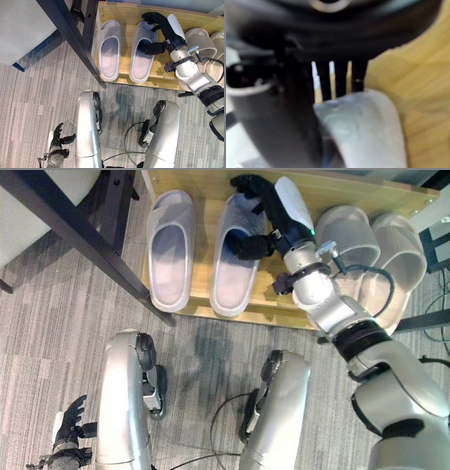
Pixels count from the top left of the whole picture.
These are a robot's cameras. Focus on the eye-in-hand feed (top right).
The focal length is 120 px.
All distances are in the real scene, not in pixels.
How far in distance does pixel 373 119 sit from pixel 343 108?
2.5cm

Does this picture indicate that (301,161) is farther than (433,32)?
No

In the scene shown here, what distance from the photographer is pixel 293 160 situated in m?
0.070

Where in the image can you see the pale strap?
(369,124)

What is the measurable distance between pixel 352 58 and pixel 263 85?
0.146 ft

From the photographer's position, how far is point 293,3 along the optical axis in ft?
0.125

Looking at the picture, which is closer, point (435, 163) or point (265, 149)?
point (265, 149)

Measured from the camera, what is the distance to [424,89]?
0.401 feet

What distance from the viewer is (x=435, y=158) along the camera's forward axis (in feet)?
0.277

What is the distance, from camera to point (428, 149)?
0.295 ft

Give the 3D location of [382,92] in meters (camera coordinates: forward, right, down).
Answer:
(0.159, 0.058, 0.010)

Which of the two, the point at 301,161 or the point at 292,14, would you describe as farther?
the point at 301,161

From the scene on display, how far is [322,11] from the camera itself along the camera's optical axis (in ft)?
0.133

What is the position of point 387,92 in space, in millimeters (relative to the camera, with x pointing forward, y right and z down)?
(154, 63, 10)

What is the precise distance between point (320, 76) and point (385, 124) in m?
0.081

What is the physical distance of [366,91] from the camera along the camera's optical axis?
0.129 m

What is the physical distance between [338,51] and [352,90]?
0.092 m

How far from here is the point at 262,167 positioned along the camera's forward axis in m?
0.172
